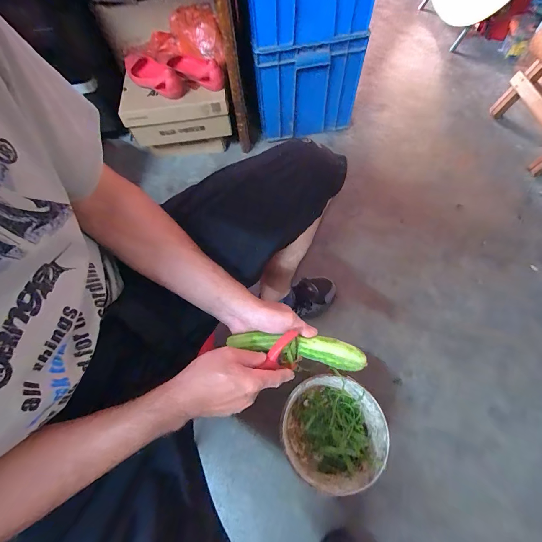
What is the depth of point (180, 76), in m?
0.89
